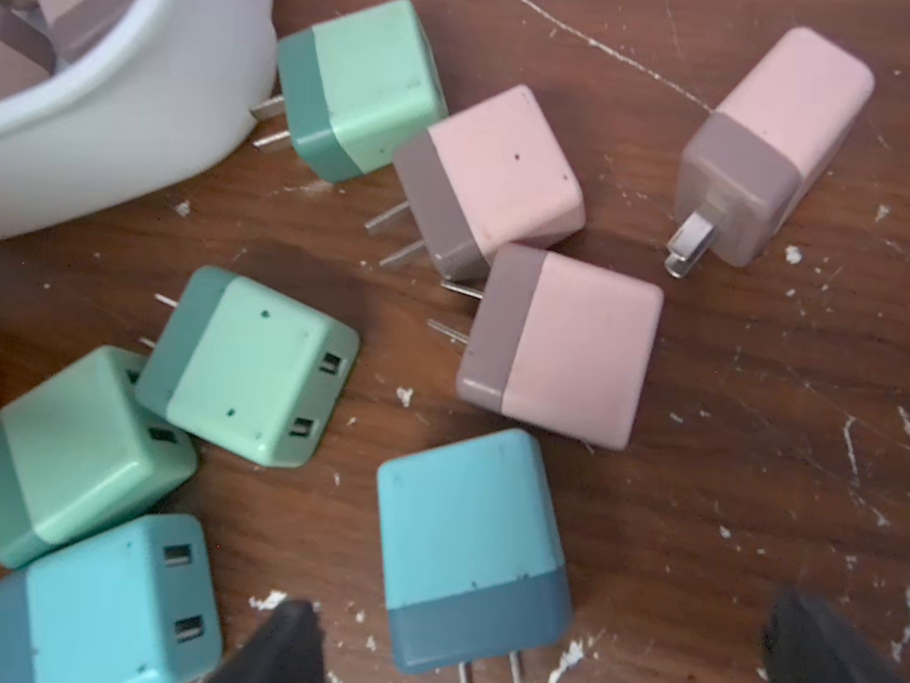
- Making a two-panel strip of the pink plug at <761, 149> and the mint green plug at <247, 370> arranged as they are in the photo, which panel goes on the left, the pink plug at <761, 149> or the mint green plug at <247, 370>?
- The mint green plug.
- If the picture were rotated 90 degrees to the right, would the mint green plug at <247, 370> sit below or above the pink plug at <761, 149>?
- Above.
